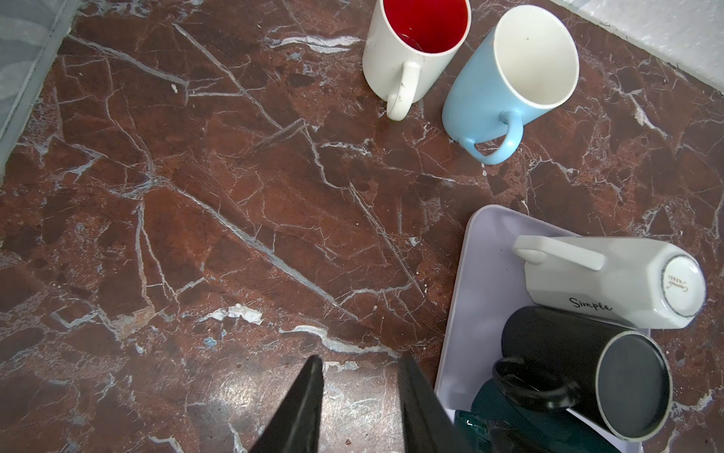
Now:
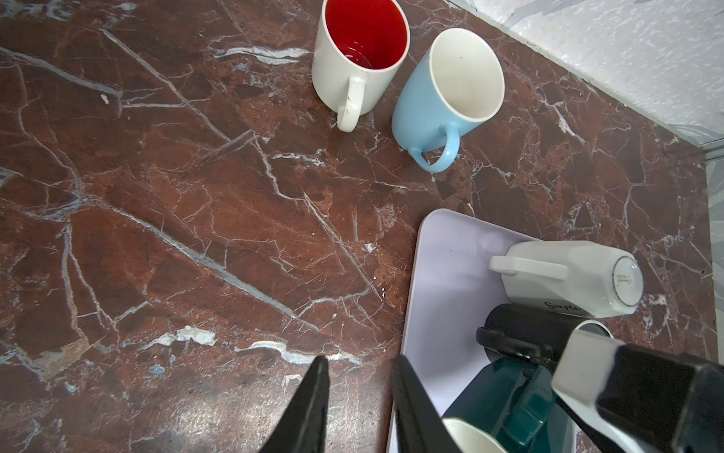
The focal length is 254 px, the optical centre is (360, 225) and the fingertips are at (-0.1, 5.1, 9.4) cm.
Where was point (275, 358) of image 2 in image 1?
[316, 344]
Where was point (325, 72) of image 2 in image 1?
[378, 59]
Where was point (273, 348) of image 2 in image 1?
[314, 333]
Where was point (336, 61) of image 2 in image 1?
[391, 46]
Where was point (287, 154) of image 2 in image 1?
[335, 143]
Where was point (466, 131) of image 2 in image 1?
[529, 120]
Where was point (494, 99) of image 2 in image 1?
[566, 83]
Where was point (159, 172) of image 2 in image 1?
[218, 157]
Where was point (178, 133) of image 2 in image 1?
[236, 121]
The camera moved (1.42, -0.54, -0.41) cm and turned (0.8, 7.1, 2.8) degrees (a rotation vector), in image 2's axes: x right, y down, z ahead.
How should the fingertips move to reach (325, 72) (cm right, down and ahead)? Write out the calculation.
In image 1: (378, 59)
Lens distortion: small, but non-square pixels can throw off triangulation
Estimated depth ≈ 24.9 cm
Right of the camera ≈ -3.4 cm
Down from the camera ≈ -14.0 cm
Offset = (right, down, depth) − fingertips = (-3.4, -14.0, 24.9) − (-0.1, 5.1, 9.4) = (-3.3, -19.1, 15.5) cm
Between the fingers? no
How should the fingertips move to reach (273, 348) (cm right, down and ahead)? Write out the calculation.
In image 1: (314, 333)
Lens distortion: small
Without the rotation = (314, 333) rotated by (-0.8, -7.1, -2.8) degrees = (286, 343)
Disparity in x = 286 − 273 = 13 px
Pixels from centre = 286 − 360 = -74 px
Depth = (focal length × move right − pixels from centre × move ahead) ÷ disparity = (254 × 1.42 − (-74) × (-0.41)) ÷ 13 = (360.68 − 30.34) ÷ 13 = 330.34 ÷ 13 = 25.4 cm
Right of the camera ≈ -8.8 cm
Down from the camera ≈ 11.5 cm
Offset = (right, down, depth) − fingertips = (-8.8, 11.5, 25.4) − (-0.1, 5.1, 9.4) = (-8.7, 6.4, 16.0) cm
Between the fingers? no
